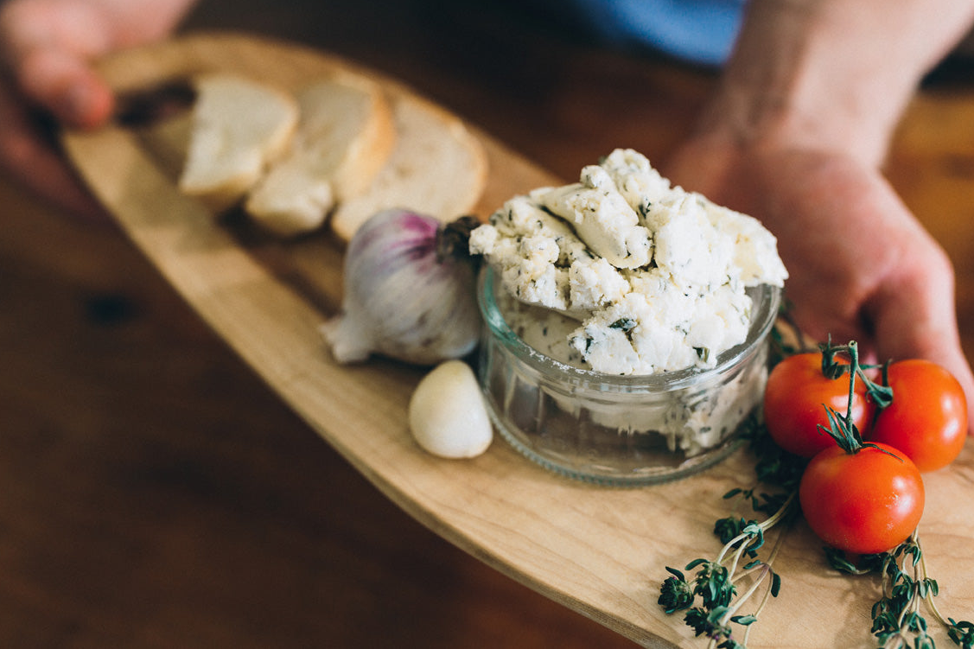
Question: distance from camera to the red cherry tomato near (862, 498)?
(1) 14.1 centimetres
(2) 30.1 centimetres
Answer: 2

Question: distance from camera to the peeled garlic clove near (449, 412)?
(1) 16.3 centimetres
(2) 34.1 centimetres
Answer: 2

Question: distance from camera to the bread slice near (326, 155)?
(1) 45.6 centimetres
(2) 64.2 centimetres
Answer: 1

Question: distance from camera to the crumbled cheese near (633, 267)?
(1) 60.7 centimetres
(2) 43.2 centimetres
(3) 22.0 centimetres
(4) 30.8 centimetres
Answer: 4

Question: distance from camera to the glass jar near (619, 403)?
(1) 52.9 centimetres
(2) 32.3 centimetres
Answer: 2

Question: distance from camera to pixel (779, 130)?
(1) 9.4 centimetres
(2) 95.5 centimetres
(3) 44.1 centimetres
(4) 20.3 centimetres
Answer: 3

